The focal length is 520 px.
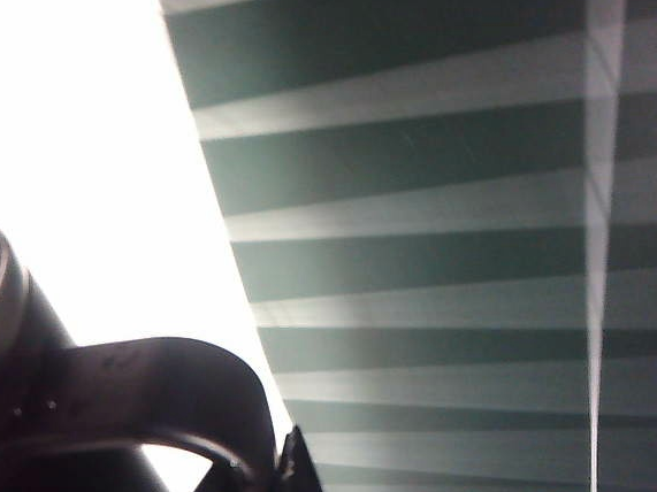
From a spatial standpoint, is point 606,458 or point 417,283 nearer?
point 417,283

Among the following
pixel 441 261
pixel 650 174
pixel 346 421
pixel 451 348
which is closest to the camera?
pixel 650 174

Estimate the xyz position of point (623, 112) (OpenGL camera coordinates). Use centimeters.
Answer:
(14.9, 6.8, -26.7)

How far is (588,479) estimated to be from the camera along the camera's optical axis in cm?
41.0

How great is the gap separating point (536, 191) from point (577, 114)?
46 mm

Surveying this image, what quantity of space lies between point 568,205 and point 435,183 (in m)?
0.075

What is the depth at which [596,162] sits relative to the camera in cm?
28.2

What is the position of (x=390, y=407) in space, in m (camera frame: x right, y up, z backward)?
(0.050, -0.129, -0.419)

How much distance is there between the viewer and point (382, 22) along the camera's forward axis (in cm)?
27.2

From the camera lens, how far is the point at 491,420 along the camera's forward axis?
401 millimetres

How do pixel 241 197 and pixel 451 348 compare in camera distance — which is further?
pixel 451 348

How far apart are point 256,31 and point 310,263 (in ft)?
0.497

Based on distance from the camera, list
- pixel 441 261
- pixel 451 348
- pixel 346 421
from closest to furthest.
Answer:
pixel 441 261 < pixel 451 348 < pixel 346 421

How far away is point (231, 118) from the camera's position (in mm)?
316

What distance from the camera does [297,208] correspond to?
34.1 cm

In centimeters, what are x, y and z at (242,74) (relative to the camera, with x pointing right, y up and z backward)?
(-5.0, 9.9, -30.3)

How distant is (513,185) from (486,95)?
2.15 inches

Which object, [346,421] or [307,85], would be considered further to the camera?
[346,421]

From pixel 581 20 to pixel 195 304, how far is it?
1.002 ft

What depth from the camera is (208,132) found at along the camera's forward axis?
0.321 meters

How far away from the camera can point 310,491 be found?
0.261 ft

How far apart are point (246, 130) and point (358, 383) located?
21.5cm

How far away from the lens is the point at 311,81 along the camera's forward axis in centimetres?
29.6
